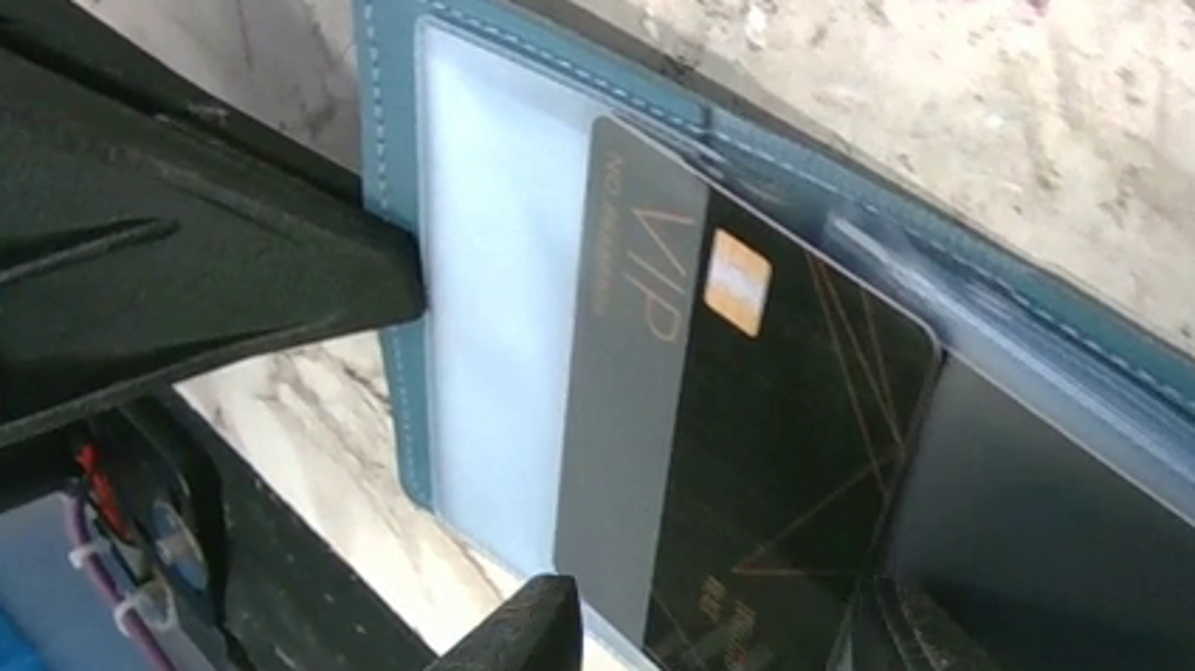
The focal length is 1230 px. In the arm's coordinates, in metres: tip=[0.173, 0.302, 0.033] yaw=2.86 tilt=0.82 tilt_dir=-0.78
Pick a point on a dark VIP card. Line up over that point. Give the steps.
Dark VIP card: pixel (748, 362)
Where the gripper would land: (797, 551)
Gap right in the picture ~ -0.007 m
Gap up in the picture ~ 0.025 m
Picture right, in the arm's axes = (cos(yaw), sin(yaw)) = (cos(2.86), sin(2.86)) = (-0.961, 0.278)
Picture up, in the arm's axes = (-sin(yaw), cos(yaw)) = (-0.278, -0.961)
Move = gap right * picture right + gap up * picture up = -0.007 * (-0.961, 0.278) + 0.025 * (-0.278, -0.961) = (0.000, -0.026) m
Target = tip + move = (0.173, 0.302) + (0.000, -0.026) = (0.173, 0.276) m
Length of the move = sqrt(0.000**2 + (-0.026)**2) = 0.026 m
Lined up before moving (within 0.02 m)? 0.026 >= 0.02, so no
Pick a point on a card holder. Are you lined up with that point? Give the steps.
Card holder: pixel (491, 85)
Where the gripper would land: (797, 551)
Gap right in the picture ~ -0.049 m
Gap up in the picture ~ 0.053 m
Picture right, in the arm's axes = (cos(yaw), sin(yaw)) = (cos(2.86), sin(2.86)) = (-0.961, 0.278)
Picture up, in the arm's axes = (-sin(yaw), cos(yaw)) = (-0.278, -0.961)
Move = gap right * picture right + gap up * picture up = -0.049 * (-0.961, 0.278) + 0.053 * (-0.278, -0.961) = (0.032, -0.065) m
Target = tip + move = (0.173, 0.302) + (0.032, -0.065) = (0.205, 0.237) m
Length of the move = sqrt(0.032**2 + (-0.065)**2) = 0.072 m
Lined up (within 0.02 m)? 0.072 >= 0.02, so no
